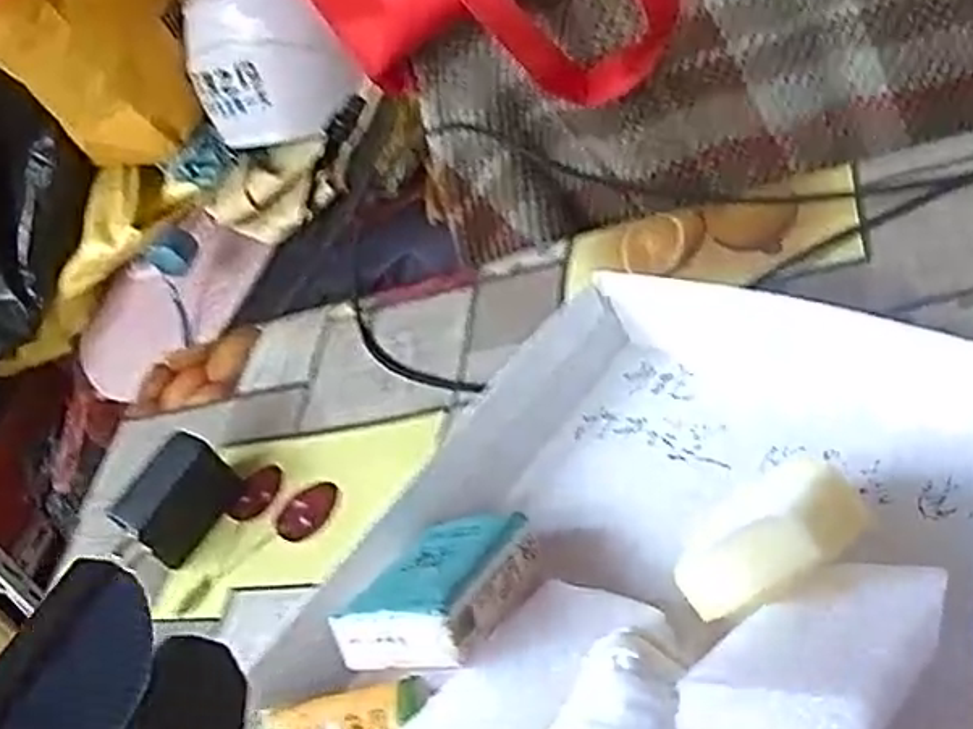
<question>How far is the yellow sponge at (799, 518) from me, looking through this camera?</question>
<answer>0.283m</answer>
